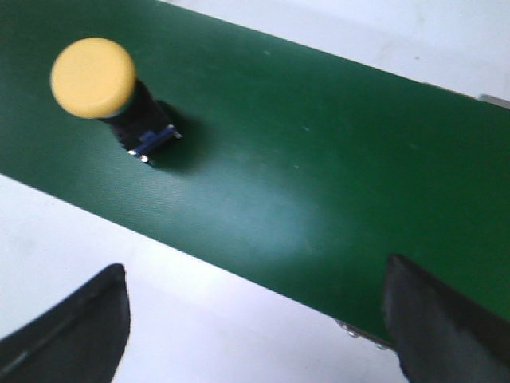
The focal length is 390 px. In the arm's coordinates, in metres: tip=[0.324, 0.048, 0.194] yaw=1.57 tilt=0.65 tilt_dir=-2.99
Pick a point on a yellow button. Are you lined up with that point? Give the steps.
Yellow button: pixel (92, 72)
Spot straight below the gripper: (280, 292)
Gap right in the picture ≈ -0.068 m
Gap up in the picture ≈ 0.090 m
Picture right, in the arm's axes = (cos(yaw), sin(yaw)) = (cos(1.57), sin(1.57)) = (0.001, 1.000)
Picture up, in the arm's axes = (-sin(yaw), cos(yaw)) = (-1.000, 0.001)
Move = gap right · picture right + gap up · picture up = -0.068 · (0.001, 1.000) + 0.090 · (-1.000, 0.001) = (-0.090, -0.068) m
Goal = tip + move = (0.324, 0.048) + (-0.090, -0.068) = (0.234, -0.020) m
Distance to move = √((-0.090)² + (-0.068)²) = 0.113 m
Lined up (within 0.02 m)? 0.113 ≥ 0.02, so no
